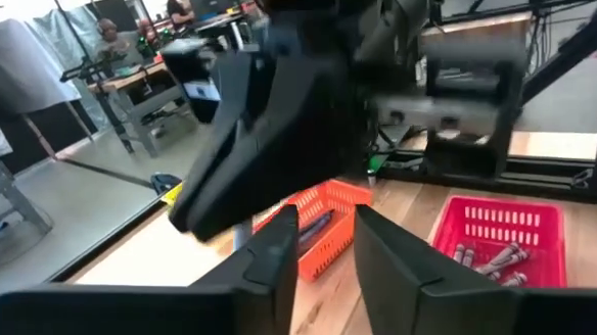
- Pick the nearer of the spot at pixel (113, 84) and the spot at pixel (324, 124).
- The spot at pixel (324, 124)
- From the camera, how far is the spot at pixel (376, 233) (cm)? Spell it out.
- Eight centimetres
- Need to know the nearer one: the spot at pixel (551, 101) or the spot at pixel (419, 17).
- The spot at pixel (419, 17)
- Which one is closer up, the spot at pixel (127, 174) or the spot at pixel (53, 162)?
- The spot at pixel (127, 174)
